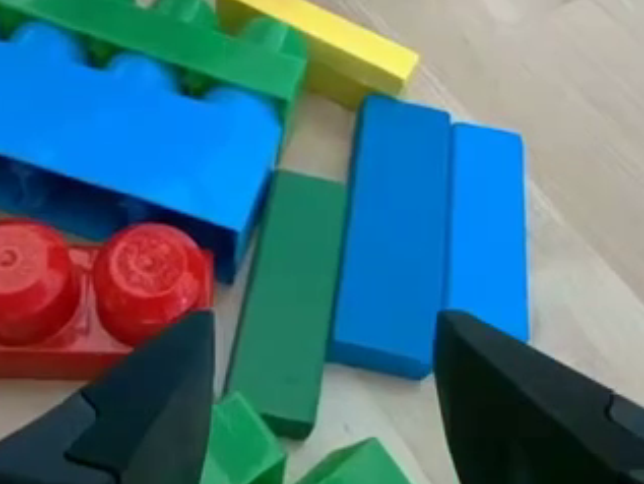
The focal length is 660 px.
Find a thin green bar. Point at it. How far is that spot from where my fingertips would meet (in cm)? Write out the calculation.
Where the fingertips would meet: at (328, 335), depth ≈ 10.9 cm
Thin green bar: at (287, 299), depth ≈ 17.9 cm
Ahead = object depth - fingertip depth = 17.9 - 10.9 = 7.0 cm
Right of the fingertips ≈ -0.4 cm
Down from the fingertips ≈ 0.2 cm
Straight-line distance = sqrt(ahead^2 + right^2 + down^2) = sqrt(7.0^2 + (-0.4)^2 + 0.2^2) = 7.0 cm
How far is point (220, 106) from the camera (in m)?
0.191
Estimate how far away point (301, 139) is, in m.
0.227
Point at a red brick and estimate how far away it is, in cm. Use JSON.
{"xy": [80, 289], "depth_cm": 16.5}
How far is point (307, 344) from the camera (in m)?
0.173
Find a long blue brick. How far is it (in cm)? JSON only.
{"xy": [45, 116], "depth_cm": 18.1}
